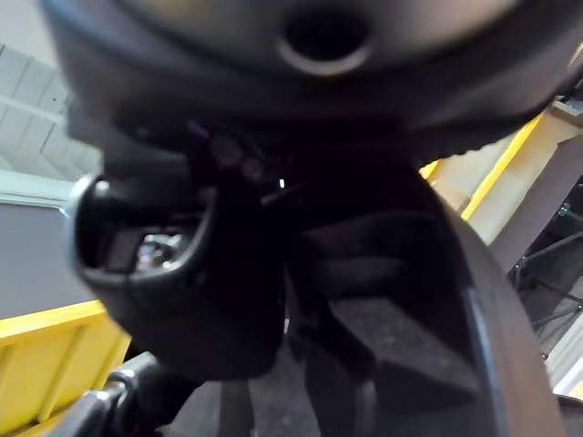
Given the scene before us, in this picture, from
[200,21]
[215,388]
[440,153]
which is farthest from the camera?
[215,388]

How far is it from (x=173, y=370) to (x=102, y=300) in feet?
0.09

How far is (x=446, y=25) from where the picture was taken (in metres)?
0.04

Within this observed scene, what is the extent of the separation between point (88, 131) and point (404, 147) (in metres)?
0.07

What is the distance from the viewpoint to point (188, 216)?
0.06 meters

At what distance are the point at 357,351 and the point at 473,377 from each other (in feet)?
0.07

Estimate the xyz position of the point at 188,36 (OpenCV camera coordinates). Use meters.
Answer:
(-0.018, -0.030, 0.044)

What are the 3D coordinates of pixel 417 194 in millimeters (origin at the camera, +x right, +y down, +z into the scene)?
(30, -7, 69)

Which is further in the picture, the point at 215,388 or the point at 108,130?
the point at 215,388

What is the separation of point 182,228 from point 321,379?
4.9 centimetres

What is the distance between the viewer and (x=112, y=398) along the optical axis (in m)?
0.10

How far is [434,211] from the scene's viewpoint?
2.70 inches

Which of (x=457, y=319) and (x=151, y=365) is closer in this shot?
(x=457, y=319)

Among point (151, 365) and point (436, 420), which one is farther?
point (151, 365)

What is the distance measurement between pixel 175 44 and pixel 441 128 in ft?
0.17

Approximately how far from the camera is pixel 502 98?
0.171ft

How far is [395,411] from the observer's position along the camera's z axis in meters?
0.06

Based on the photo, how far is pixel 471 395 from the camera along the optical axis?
2.03 inches

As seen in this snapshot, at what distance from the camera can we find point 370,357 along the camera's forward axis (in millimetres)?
60

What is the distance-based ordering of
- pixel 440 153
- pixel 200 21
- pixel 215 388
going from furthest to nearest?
pixel 215 388 > pixel 440 153 > pixel 200 21

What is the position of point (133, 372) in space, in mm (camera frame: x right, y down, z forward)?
(-60, 55, 101)

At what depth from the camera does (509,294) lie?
0.214ft

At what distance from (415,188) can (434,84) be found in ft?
0.09
